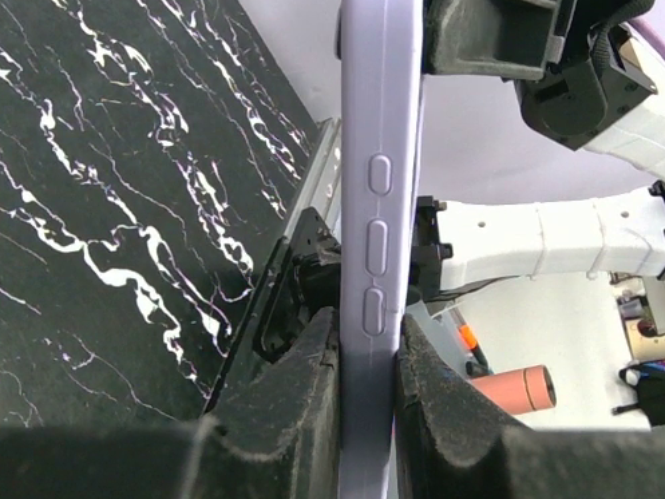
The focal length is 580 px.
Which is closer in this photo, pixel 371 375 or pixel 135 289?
pixel 371 375

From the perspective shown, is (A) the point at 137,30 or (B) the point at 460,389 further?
(A) the point at 137,30

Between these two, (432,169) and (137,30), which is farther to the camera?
(432,169)

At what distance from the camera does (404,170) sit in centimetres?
9.6

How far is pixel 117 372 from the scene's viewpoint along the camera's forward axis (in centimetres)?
35.4

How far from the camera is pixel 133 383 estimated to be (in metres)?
0.36

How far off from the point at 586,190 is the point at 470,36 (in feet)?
2.19

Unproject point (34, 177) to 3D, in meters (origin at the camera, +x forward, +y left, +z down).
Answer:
(0.345, 0.171, -0.042)

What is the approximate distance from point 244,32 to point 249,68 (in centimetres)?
4.4

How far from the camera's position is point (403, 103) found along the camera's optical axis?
9.1 centimetres

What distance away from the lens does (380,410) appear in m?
0.11

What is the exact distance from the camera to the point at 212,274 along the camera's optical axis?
45.7 centimetres

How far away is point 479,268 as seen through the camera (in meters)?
0.47

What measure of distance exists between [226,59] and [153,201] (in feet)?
0.70

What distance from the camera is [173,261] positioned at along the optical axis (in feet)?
1.39

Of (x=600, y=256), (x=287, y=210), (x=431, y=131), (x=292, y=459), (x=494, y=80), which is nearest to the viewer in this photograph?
(x=292, y=459)

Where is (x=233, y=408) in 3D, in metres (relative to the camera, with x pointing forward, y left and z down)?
(0.085, 0.014, 0.023)

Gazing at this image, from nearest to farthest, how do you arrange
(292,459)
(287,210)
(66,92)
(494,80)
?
(292,459) < (66,92) < (287,210) < (494,80)

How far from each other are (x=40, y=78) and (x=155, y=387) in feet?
0.68

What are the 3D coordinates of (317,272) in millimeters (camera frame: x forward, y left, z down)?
(533, 12, 21)

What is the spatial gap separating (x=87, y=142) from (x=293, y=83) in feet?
1.23

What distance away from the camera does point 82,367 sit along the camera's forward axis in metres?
0.34

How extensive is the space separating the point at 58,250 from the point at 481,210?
316 mm
